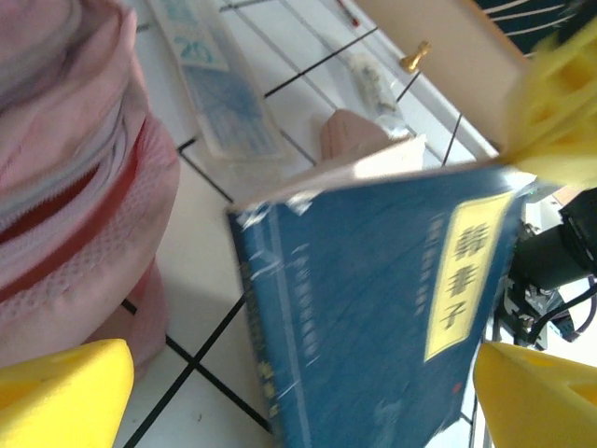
<question>If this photo were flipped left to right, would the book at (373, 318) appear to the right or left of the packaged ruler at (219, 93)?</question>
<answer>left</answer>
<question>As the camera sees it, on which side, left or right, is the packaged ruler at (219, 93) free to be touched without a sideways swipe also catching the book at (373, 318)?</question>
<answer>left</answer>
